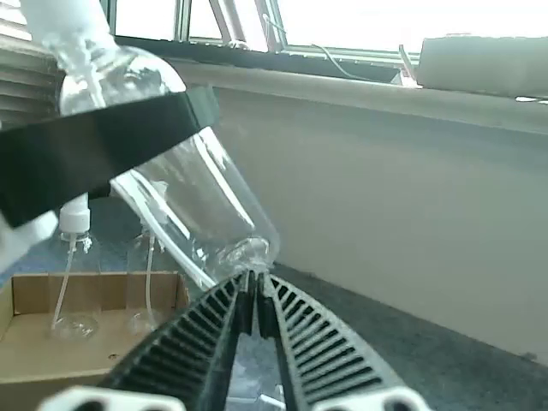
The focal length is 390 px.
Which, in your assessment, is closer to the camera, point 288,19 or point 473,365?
point 473,365

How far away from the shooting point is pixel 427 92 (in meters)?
0.392

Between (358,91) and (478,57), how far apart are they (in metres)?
0.119

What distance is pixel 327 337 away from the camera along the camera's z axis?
0.094 metres

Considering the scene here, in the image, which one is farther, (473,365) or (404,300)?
(404,300)

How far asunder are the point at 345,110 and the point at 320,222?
14.9cm

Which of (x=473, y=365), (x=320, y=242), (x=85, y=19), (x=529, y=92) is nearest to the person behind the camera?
(x=85, y=19)

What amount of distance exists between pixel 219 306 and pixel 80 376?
0.643 feet

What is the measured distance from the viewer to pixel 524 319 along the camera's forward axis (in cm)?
40.8

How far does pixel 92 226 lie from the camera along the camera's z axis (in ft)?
1.961

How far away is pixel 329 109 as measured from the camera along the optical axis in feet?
1.588

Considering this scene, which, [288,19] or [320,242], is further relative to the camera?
[288,19]

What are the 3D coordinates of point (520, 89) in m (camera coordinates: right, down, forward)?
(0.213, -0.105, 0.348)

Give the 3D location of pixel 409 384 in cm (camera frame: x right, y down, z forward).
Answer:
(11.3, 16.1, 35.0)

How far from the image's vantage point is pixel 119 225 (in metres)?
0.618

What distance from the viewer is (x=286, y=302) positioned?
0.368ft

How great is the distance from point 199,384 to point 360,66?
428 mm

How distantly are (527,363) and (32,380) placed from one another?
0.447m

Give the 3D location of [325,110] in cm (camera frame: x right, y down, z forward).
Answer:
(5.3, -12.1, 48.6)

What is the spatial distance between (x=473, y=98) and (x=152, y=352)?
0.376m

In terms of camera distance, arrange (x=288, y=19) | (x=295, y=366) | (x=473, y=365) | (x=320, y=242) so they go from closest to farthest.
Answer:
(x=295, y=366) < (x=473, y=365) < (x=320, y=242) < (x=288, y=19)

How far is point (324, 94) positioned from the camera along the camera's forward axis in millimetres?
449

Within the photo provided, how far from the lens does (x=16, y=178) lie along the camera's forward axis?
87 millimetres
